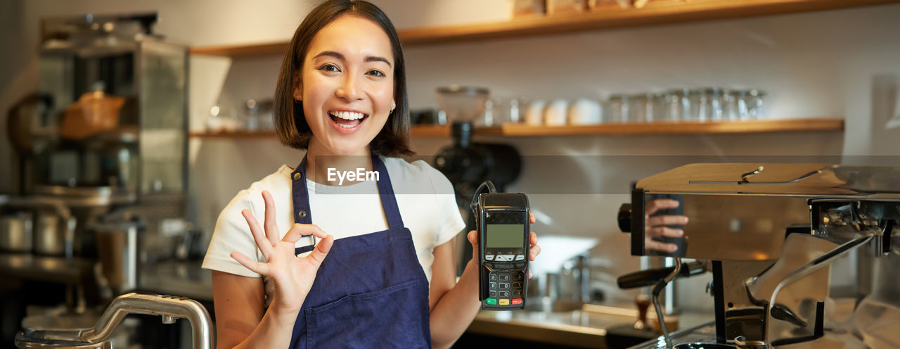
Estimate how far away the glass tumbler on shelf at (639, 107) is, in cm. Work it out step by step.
Edge pixels: (639, 93), (639, 122)
Real size ≈ 8.7 cm
Size in pixels = 122 − 93 = 29 px
Focal length ≈ 760 px
Distance from the camera = focal length × real size ÷ size in pixels = 760 × 8.7 ÷ 29 = 228.0 cm
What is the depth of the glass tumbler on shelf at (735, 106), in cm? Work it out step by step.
Edge pixels: (735, 89), (735, 120)
Real size ≈ 8.8 cm
Size in pixels = 120 − 89 = 31 px
Distance from the camera = focal length × real size ÷ size in pixels = 760 × 8.8 ÷ 31 = 215.7 cm
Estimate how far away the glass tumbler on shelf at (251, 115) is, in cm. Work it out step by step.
Edge pixels: (251, 99), (252, 130)
Real size ≈ 13.1 cm
Size in pixels = √((252 − 251)² + (130 − 99)²) = 31 px
Distance from the camera = focal length × real size ÷ size in pixels = 760 × 13.1 ÷ 31 = 321.2 cm
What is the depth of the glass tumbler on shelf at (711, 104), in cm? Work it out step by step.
Edge pixels: (711, 87), (711, 121)
Real size ≈ 9.7 cm
Size in pixels = 121 − 87 = 34 px
Distance from the camera = focal length × real size ÷ size in pixels = 760 × 9.7 ÷ 34 = 216.8 cm
